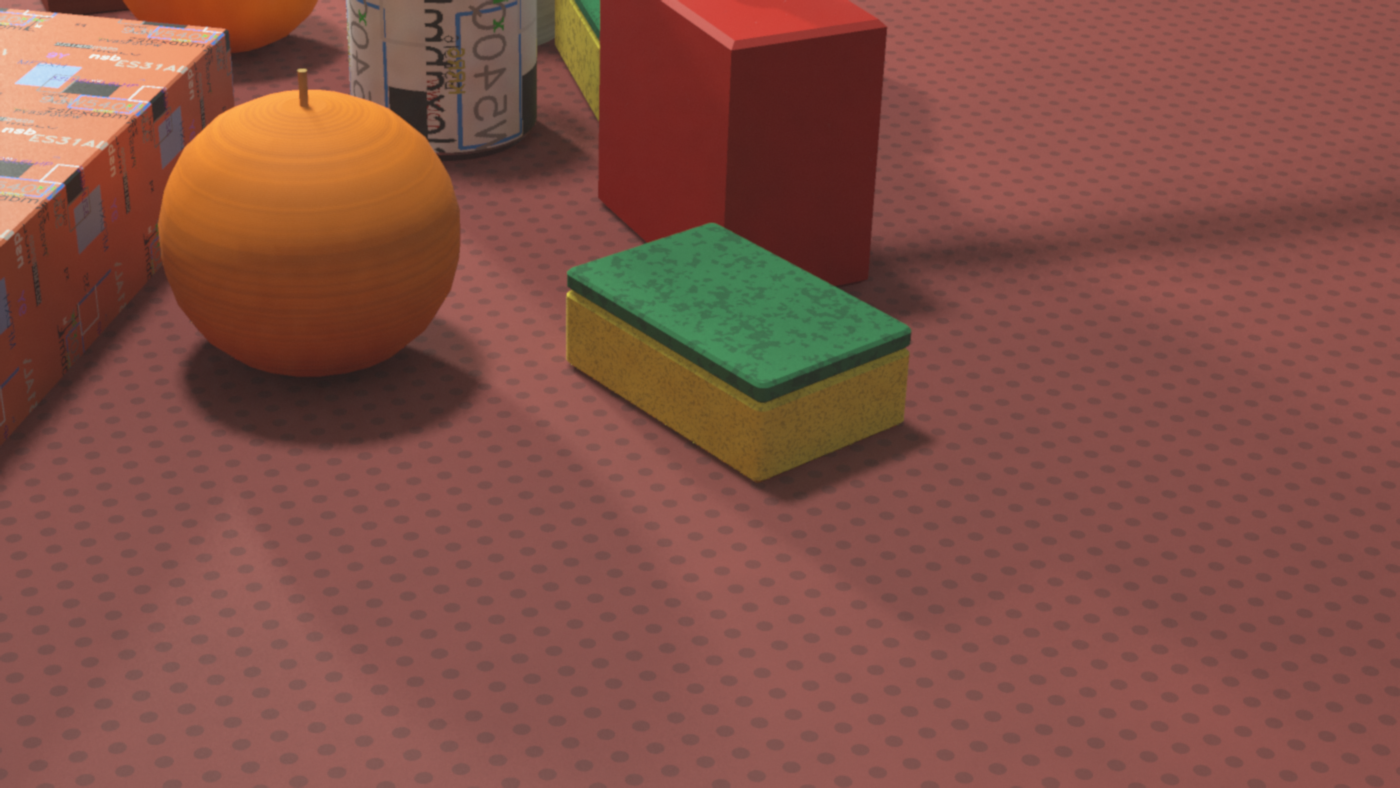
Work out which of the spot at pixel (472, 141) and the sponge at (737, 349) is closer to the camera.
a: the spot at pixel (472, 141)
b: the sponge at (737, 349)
b
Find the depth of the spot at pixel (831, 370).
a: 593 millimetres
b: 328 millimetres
a
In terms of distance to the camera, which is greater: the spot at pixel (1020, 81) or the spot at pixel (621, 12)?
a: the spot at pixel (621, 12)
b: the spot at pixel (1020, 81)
b
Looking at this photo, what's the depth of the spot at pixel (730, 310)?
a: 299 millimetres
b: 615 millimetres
b
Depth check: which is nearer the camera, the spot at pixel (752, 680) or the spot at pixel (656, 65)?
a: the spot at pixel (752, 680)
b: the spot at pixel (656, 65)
a
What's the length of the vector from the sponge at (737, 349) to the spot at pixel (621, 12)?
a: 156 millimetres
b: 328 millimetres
a
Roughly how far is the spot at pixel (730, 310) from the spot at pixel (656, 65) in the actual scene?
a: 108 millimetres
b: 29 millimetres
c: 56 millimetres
a
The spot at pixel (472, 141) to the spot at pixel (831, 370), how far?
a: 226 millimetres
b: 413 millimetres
a
